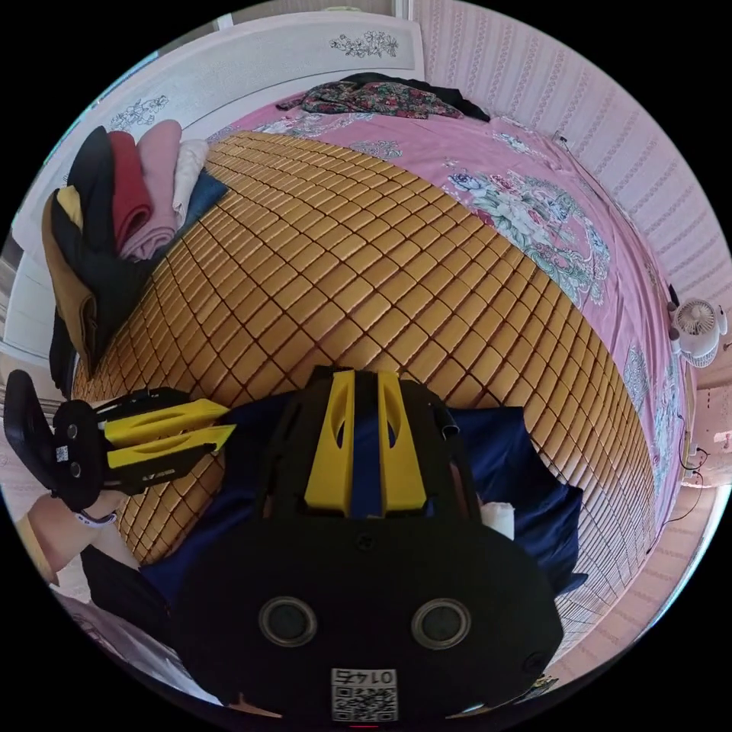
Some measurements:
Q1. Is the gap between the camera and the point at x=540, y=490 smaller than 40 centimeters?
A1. yes

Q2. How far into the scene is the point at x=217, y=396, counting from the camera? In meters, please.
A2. The point at x=217, y=396 sits about 0.183 meters away.

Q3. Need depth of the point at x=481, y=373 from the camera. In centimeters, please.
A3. 18.7 centimeters from the camera.

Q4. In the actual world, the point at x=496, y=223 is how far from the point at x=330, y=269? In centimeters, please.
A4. Just about 24.3 centimeters.

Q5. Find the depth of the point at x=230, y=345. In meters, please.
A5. I'd estimate 0.191 meters.

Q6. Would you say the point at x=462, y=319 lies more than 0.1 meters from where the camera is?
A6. yes

